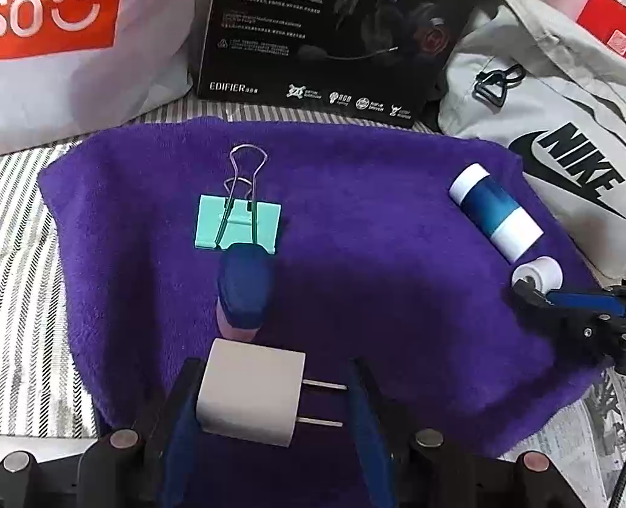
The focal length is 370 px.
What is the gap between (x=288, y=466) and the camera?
0.131 metres

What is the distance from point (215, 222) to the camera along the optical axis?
0.181 m

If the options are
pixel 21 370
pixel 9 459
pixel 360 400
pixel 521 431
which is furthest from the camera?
pixel 521 431

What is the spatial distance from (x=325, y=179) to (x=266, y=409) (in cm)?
17.7

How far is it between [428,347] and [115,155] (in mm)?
194

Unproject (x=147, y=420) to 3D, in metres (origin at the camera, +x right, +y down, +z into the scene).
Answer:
(-0.040, 0.041, 0.078)

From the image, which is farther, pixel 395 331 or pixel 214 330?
pixel 395 331

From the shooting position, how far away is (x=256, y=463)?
0.129m

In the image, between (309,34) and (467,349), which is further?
(309,34)

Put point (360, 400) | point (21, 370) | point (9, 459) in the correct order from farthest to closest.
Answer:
point (21, 370) > point (360, 400) > point (9, 459)

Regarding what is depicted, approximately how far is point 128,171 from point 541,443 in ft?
0.938

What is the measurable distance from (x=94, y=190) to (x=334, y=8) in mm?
214

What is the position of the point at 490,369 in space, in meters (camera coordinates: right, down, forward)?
(0.104, 0.065, 0.192)

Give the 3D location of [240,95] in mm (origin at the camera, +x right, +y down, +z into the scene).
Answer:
(-57, -131, 283)

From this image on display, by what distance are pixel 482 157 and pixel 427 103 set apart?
0.114 metres

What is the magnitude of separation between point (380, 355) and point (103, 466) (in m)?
0.141

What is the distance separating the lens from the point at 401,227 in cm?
24.2

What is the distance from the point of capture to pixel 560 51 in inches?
9.77

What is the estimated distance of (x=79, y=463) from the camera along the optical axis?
2.48 inches

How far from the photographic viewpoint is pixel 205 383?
97mm

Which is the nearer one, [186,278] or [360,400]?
[360,400]

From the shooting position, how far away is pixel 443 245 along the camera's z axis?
244 mm

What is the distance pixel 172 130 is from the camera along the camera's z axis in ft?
0.622
